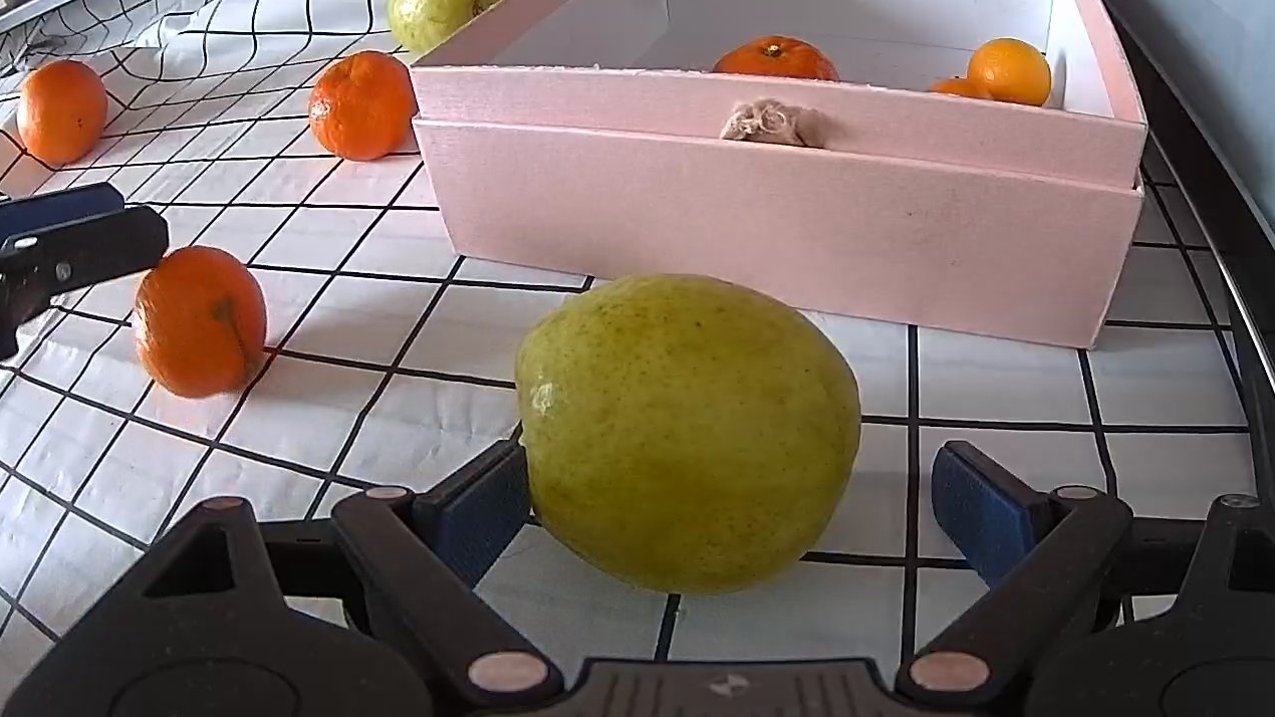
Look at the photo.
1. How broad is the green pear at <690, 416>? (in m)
My estimate is 0.052 m.
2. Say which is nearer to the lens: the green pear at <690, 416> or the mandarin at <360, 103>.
The green pear.
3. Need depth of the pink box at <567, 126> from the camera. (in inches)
About 7.5 in from the camera.
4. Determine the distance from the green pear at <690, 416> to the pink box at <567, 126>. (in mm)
They're about 111 mm apart.
